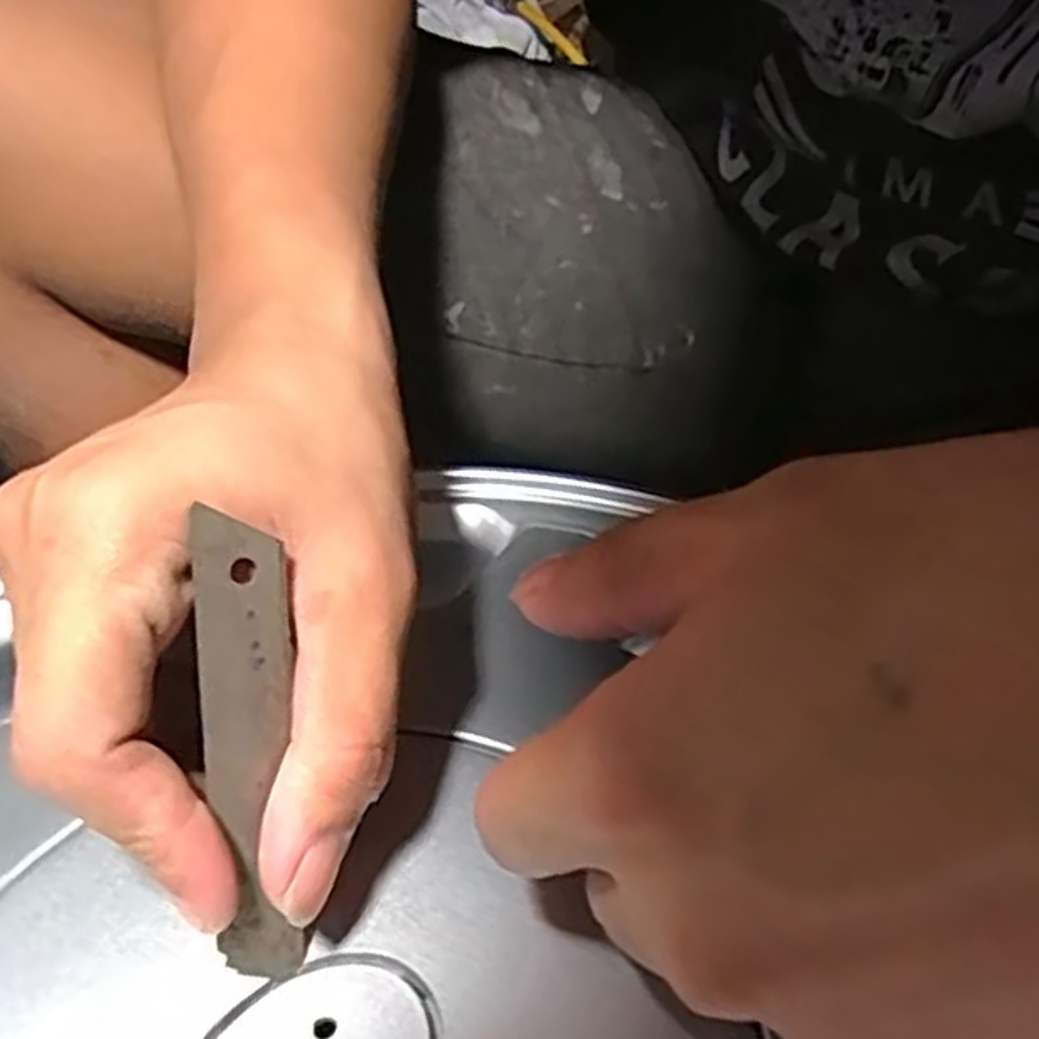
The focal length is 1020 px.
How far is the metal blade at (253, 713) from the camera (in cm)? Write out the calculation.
Opposite edges: (238, 521), (262, 977)
Real size ≈ 8.9 cm
Size in the image = sqrt((262 - 238)^2 + (977 - 521)^2) = 457 px
Distance from the camera = focal length * real size / size in the image = 1020 * 8.9 / 457 = 19.9 cm
